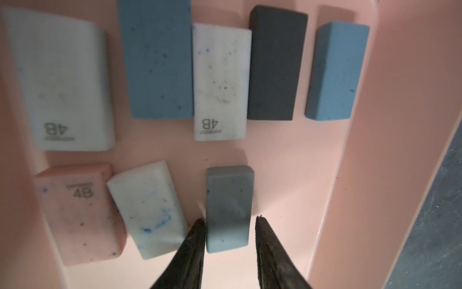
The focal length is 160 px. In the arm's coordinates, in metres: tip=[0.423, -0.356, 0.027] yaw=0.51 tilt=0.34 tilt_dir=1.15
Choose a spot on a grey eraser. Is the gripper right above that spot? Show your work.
Grey eraser: pixel (228, 197)
Where the gripper would land: (230, 229)
Gap right in the image ≈ -0.003 m
Gap up in the image ≈ 0.027 m
Image right, in the arm's axes = (cos(yaw), sin(yaw)) = (cos(0.51), sin(0.51)) = (0.873, 0.488)
Image up, in the arm's axes = (-sin(yaw), cos(yaw)) = (-0.488, 0.873)
Move = gap right · image right + gap up · image up = -0.003 · (0.873, 0.488) + 0.027 · (-0.488, 0.873) = (-0.016, 0.022) m
New position = tip + move = (0.423, -0.356) + (-0.016, 0.022) = (0.407, -0.334) m
Distance to move = √((-0.016)² + 0.022²) = 0.027 m
Lined up (within 0.02 m)? 0.027 ≥ 0.02, so no
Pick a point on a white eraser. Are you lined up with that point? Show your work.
White eraser: pixel (147, 207)
Where the gripper would land: (230, 229)
Gap right in the image ≈ -0.040 m
Gap up in the image ≈ 0.025 m
Image right, in the arm's axes = (cos(yaw), sin(yaw)) = (cos(0.51), sin(0.51)) = (0.873, 0.488)
Image up, in the arm's axes = (-sin(yaw), cos(yaw)) = (-0.488, 0.873)
Move = gap right · image right + gap up · image up = -0.040 · (0.873, 0.488) + 0.025 · (-0.488, 0.873) = (-0.047, 0.002) m
New position = tip + move = (0.423, -0.356) + (-0.047, 0.002) = (0.376, -0.354) m
Distance to move = √((-0.047)² + 0.002²) = 0.047 m
Lined up (within 0.02 m)? 0.047 ≥ 0.02, so no
